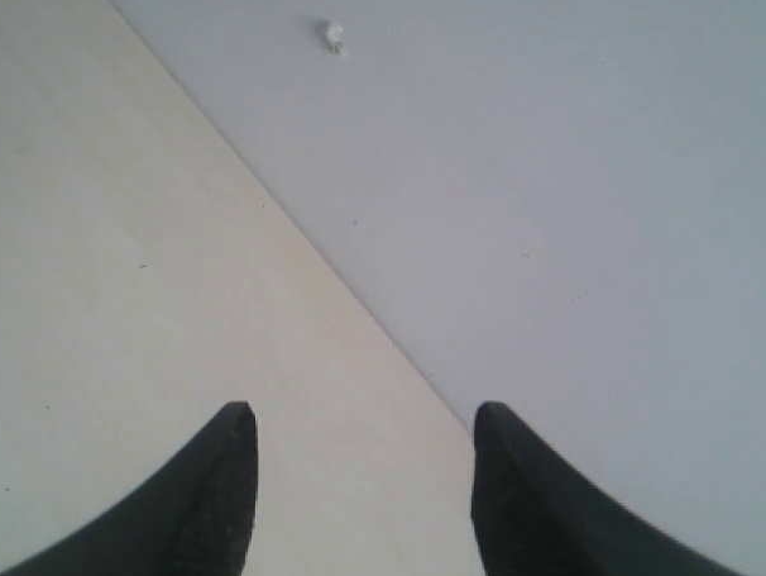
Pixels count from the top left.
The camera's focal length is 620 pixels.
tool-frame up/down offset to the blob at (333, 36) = 7.5 centimeters up
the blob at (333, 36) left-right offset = 1.4 centimeters to the left
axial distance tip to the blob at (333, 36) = 30.2 centimeters
